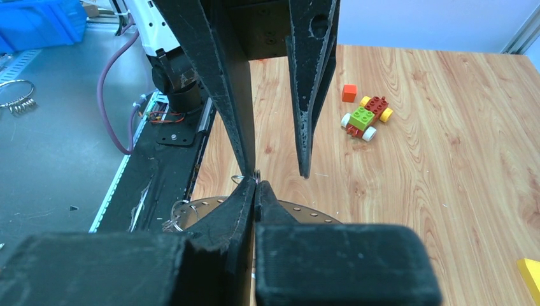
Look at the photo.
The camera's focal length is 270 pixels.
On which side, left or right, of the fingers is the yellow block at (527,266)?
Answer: right
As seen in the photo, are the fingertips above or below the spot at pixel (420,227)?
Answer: above
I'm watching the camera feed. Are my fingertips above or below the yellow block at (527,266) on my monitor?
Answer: above
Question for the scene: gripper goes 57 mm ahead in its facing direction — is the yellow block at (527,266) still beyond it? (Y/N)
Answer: N
